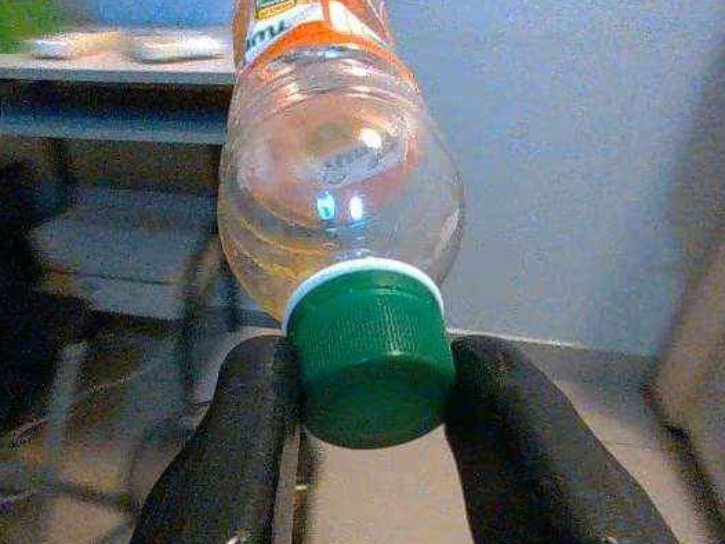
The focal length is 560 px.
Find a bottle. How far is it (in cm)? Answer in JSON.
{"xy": [340, 187], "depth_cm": 11.4}
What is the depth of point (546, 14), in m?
0.881
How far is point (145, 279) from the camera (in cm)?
89.6
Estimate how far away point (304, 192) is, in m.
0.116
